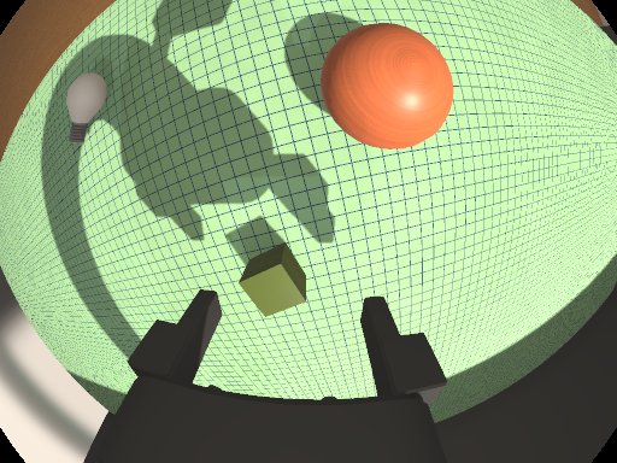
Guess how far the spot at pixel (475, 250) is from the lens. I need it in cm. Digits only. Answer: 16.3
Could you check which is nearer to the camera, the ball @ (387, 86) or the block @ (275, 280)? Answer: ball
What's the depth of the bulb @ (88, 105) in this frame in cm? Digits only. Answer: 9.3
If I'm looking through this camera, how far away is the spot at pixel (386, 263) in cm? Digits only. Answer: 16.6
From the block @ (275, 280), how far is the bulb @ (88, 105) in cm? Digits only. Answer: 19.4
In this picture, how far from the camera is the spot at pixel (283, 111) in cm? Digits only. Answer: 12.8
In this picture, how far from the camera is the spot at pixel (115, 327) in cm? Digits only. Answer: 20.4
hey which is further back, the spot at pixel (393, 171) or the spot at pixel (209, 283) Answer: spot at pixel (209, 283)
